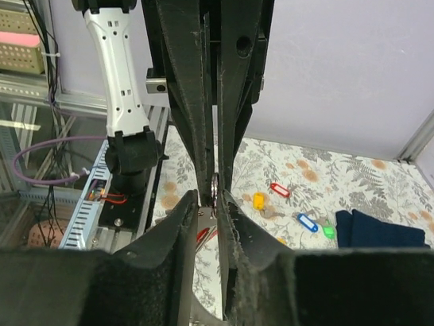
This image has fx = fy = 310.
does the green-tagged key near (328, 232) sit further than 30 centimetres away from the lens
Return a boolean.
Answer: true
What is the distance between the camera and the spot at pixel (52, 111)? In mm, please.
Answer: 777
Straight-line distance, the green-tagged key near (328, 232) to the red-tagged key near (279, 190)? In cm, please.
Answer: 13.3
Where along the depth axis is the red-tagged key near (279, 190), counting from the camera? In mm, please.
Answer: 702
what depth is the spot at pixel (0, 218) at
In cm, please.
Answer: 61.7
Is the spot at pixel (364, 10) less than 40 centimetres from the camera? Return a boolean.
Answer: false
